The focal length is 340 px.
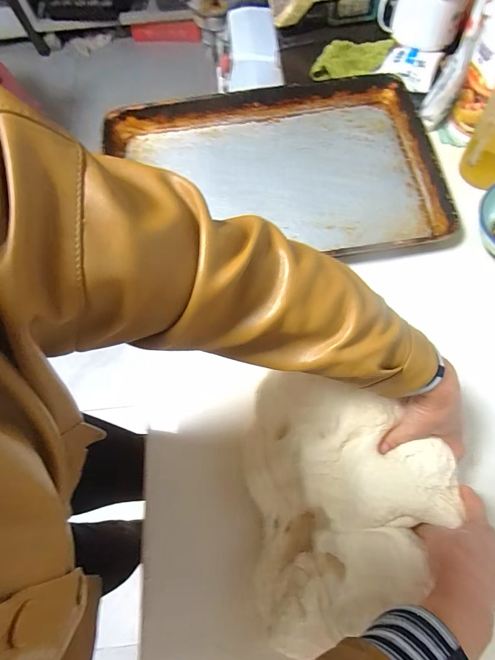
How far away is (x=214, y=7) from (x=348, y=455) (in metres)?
1.601

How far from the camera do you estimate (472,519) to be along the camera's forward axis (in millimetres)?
313

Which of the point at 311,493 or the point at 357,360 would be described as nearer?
the point at 357,360

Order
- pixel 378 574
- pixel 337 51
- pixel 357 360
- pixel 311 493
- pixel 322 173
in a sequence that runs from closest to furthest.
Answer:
pixel 357 360 → pixel 378 574 → pixel 311 493 → pixel 322 173 → pixel 337 51

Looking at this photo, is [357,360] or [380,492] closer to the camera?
[357,360]

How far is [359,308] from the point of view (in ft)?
0.800

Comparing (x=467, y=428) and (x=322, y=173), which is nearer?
(x=467, y=428)

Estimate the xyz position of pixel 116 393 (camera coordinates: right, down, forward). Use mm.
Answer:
(-251, 137, 679)

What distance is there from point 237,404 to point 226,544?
19.2 cm

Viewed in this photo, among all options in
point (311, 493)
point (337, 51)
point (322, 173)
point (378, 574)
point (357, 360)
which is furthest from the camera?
point (337, 51)

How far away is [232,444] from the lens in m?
0.470

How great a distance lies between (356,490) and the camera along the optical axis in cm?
34.3

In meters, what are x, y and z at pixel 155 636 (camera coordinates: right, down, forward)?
(-0.108, 0.374, 0.375)

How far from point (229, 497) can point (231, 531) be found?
0.044 meters

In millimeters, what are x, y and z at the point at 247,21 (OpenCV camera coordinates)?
(15, -796, 1000)

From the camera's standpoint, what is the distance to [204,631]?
1.216ft

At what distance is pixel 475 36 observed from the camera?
1.973 ft

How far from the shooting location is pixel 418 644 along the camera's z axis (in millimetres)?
196

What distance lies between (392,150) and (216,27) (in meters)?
1.154

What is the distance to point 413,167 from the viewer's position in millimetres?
664

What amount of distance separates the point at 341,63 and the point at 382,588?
959mm

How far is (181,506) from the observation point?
1.507ft

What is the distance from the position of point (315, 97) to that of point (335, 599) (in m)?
0.873
